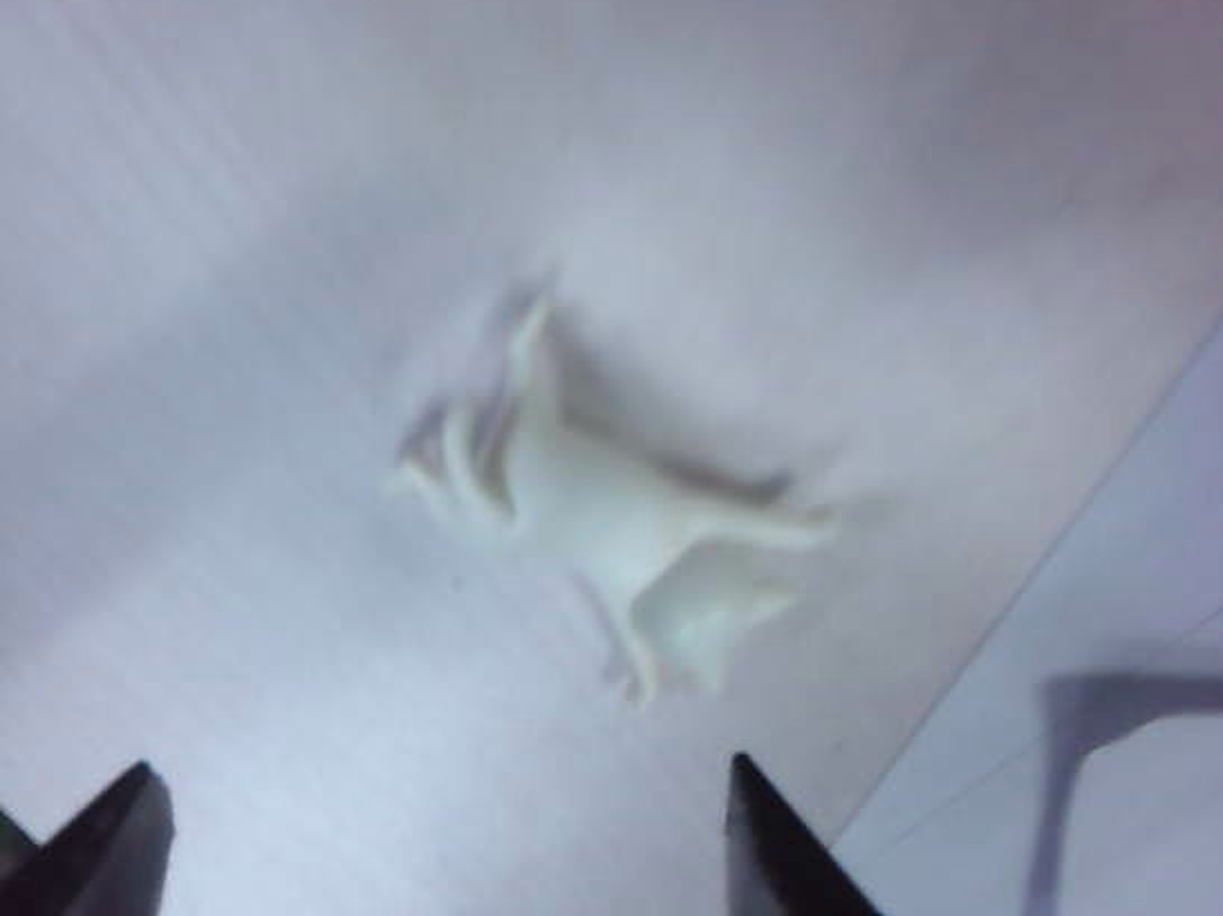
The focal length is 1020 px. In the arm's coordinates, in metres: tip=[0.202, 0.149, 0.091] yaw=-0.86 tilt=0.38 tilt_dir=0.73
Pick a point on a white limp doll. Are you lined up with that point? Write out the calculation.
White limp doll: at (608, 511)
Spot straight below the gripper: (504, 540)
Gap right in the image ≈ 0.016 m
Gap up in the image ≈ 0.005 m
Image right, in the arm's axes = (cos(yaw), sin(yaw)) = (cos(-0.86), sin(-0.86)) = (0.652, -0.758)
Image up, in the arm's axes = (-sin(yaw), cos(yaw)) = (0.758, 0.652)
Move = gap right × image right + gap up × image up = 0.016 × (0.652, -0.758) + 0.005 × (0.758, 0.652) = (0.014, -0.009) m
Target = tip + move = (0.202, 0.149) + (0.014, -0.009) = (0.216, 0.140) m
Length of the move = √(0.014² + (-0.009)²) = 0.017 m
Lined up (within 0.02 m)? 0.017 < 0.02, so yes
